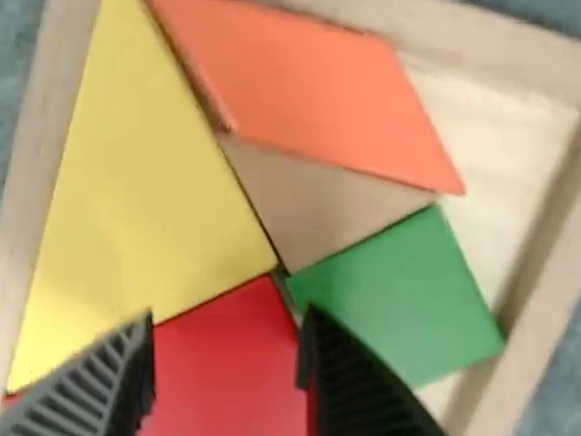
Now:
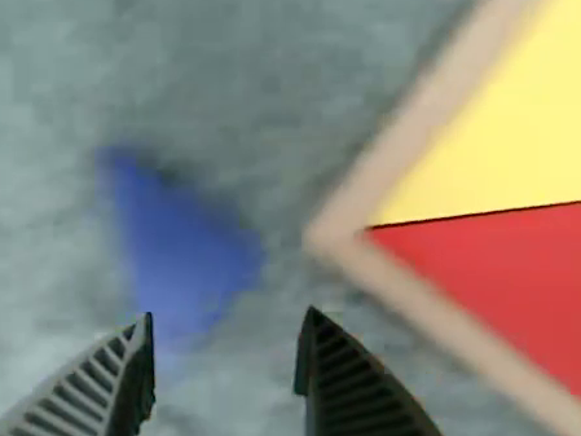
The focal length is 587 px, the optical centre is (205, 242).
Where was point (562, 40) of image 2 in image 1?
[103, 136]
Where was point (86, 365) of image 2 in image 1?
on the gripper
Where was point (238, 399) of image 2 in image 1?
out of view
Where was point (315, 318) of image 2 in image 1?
on the gripper
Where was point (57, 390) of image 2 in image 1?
on the gripper
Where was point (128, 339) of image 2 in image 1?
on the gripper
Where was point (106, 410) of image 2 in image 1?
on the gripper
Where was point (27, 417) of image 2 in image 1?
on the gripper
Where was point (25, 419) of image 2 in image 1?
on the gripper
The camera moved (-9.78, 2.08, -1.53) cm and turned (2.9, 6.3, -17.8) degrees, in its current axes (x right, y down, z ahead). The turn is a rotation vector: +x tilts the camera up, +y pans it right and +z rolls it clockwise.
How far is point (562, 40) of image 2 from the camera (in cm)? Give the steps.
Match in image 1: (103, 136)
Lens distortion: small
Corrected for the turn = (103, 136) rotated by (-2.9, -6.3, 17.8) degrees = (71, 128)
Disparity in x = 71 - 562 = -491 px
Pixels from centre = 71 - 205 = -134 px
Depth = (focal length · move right - pixels from centre · move ahead) / disparity = (587 · (-9.78) - (-134) · (-1.53)) / (-491) = (-5740.86 - 205.02) / (-491) = -5945.88 / (-491) = 12.1 cm
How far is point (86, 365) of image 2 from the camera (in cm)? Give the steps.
Match in image 1: it moves with the camera, so can't triangulate
Depth by eye ≈ 10.2 cm
